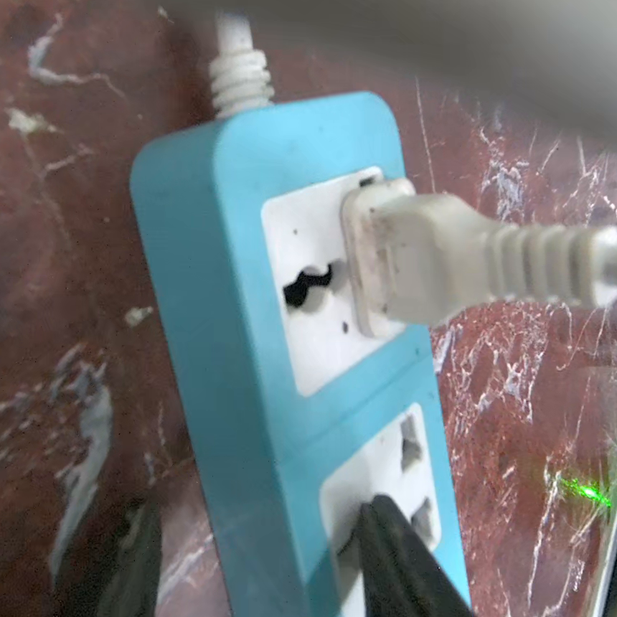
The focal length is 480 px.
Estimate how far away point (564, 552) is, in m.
0.234
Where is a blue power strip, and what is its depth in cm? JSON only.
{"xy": [271, 437], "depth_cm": 8.2}
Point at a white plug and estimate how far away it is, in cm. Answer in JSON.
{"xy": [439, 260], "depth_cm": 8.3}
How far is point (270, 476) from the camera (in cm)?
8.5
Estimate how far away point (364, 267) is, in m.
0.092
